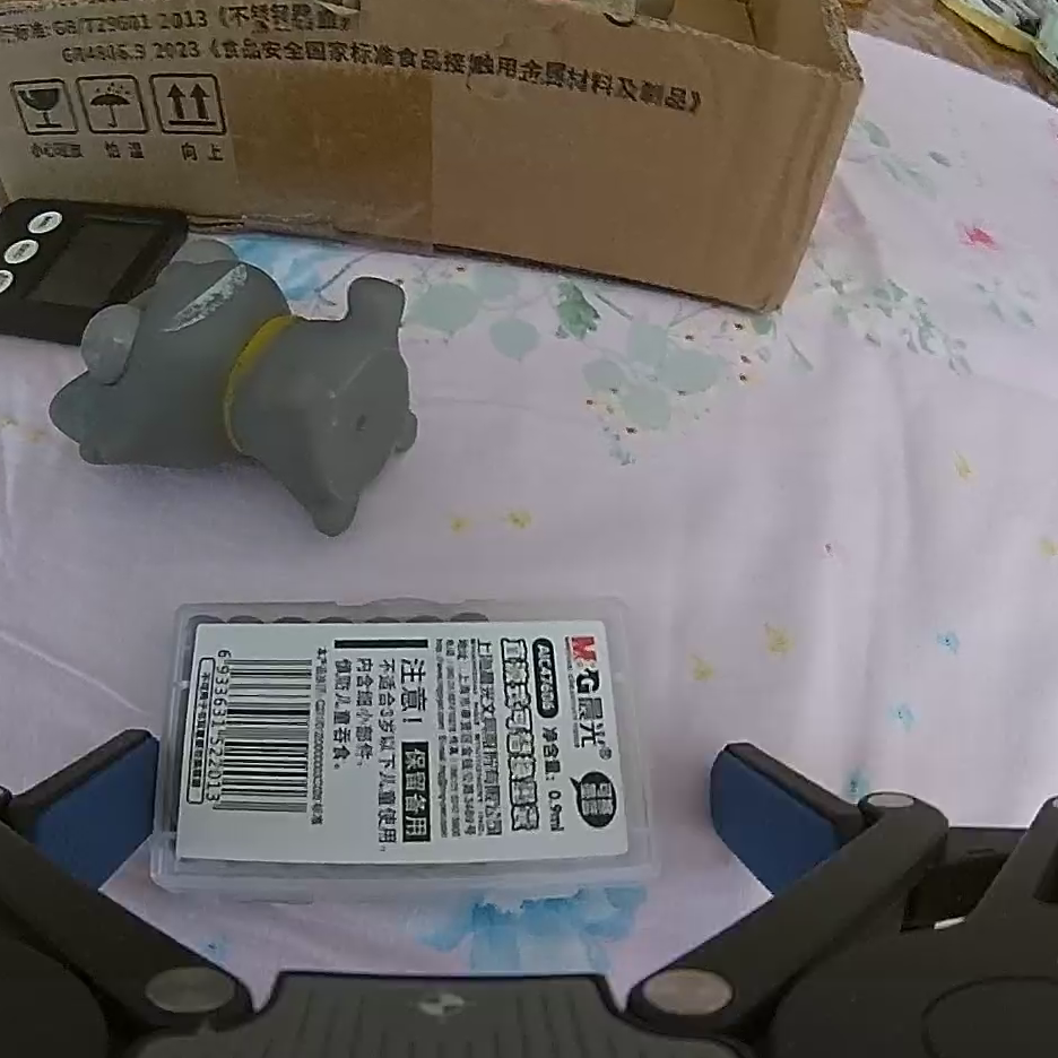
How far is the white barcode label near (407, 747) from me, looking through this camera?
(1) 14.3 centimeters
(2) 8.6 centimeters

1

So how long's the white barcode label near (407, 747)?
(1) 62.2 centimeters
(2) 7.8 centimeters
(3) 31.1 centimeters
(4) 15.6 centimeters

2

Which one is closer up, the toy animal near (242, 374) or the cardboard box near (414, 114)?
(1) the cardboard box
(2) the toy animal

2

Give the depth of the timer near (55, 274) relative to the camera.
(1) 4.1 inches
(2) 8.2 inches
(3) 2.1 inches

2

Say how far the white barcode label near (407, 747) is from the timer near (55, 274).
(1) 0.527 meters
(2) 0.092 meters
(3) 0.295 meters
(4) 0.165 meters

4

